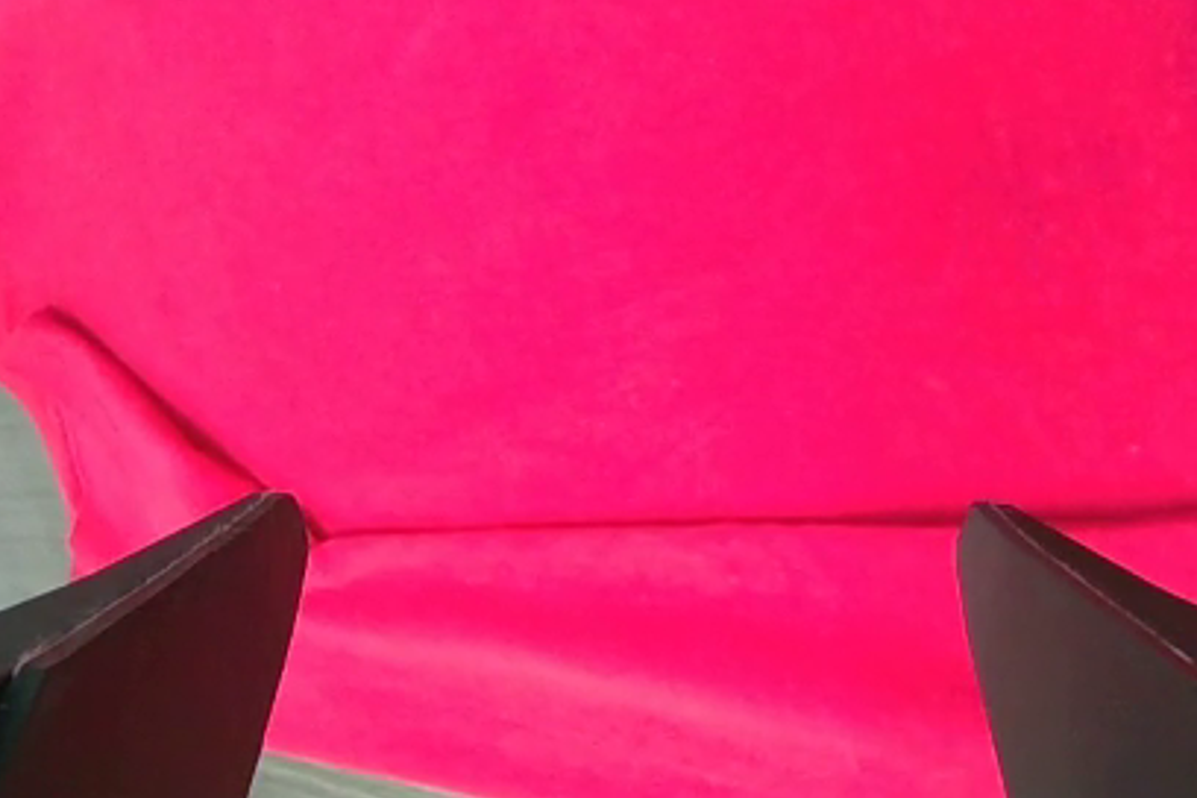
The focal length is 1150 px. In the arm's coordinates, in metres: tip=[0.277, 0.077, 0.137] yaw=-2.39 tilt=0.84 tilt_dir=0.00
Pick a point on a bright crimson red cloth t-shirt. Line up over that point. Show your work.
Bright crimson red cloth t-shirt: pixel (649, 139)
Going straight down, the gripper lands at: (1001, 313)
Error right in the picture ≈ -0.092 m
Error up in the picture ≈ 0.027 m
Picture right, in the arm's axes = (cos(yaw), sin(yaw)) = (cos(-2.39), sin(-2.39)) = (-0.731, -0.683)
Picture up, in the arm's axes = (-sin(yaw), cos(yaw)) = (0.683, -0.731)
Move = error right · picture right + error up · picture up = -0.092 · (-0.731, -0.683) + 0.027 · (0.683, -0.731) = (0.086, 0.043) m
Goal = tip + move = (0.277, 0.077) + (0.086, 0.043) = (0.363, 0.120) m
Distance to move = √(0.086² + 0.043²) = 0.096 m
Already lined up (within 0.02 m)? 0.096 ≥ 0.02, so no
